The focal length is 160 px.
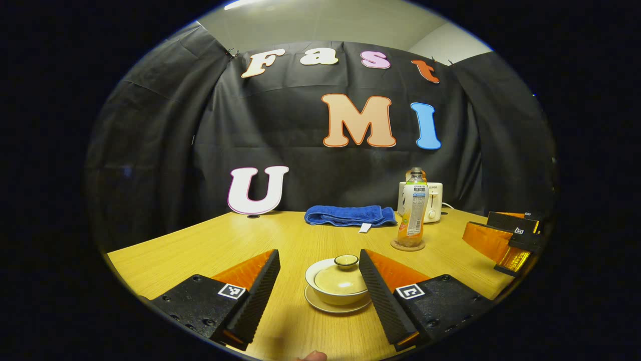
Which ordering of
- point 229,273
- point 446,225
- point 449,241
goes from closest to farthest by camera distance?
point 229,273 → point 449,241 → point 446,225

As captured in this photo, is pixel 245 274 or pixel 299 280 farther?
pixel 299 280

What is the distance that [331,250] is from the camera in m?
0.35

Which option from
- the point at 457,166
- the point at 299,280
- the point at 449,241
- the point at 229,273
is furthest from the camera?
the point at 457,166

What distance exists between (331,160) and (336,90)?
0.44 meters

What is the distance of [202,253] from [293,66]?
1.11 m

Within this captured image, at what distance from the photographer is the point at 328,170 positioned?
79.2 cm

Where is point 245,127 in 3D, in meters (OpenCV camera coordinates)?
(-0.439, -0.366, 0.808)

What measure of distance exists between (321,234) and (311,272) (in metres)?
0.32

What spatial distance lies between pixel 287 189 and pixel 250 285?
2.522 feet

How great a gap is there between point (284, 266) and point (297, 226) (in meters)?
0.28

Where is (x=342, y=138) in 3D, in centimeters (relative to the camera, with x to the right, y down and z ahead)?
(10.5, -24.4, 73.3)

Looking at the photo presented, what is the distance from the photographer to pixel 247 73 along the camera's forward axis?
0.76m

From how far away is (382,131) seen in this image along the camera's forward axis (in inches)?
28.67

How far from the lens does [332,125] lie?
0.72m

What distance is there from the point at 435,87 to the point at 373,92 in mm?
503

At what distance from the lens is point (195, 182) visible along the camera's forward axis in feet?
2.22

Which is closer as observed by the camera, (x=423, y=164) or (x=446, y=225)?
(x=446, y=225)

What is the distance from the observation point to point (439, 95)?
675 mm

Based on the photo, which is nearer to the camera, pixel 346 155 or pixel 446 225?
pixel 446 225

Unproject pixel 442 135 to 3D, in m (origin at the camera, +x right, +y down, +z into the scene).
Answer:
(0.719, -0.318, 0.707)

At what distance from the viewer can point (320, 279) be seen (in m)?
0.14

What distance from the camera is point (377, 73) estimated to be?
27.63 inches
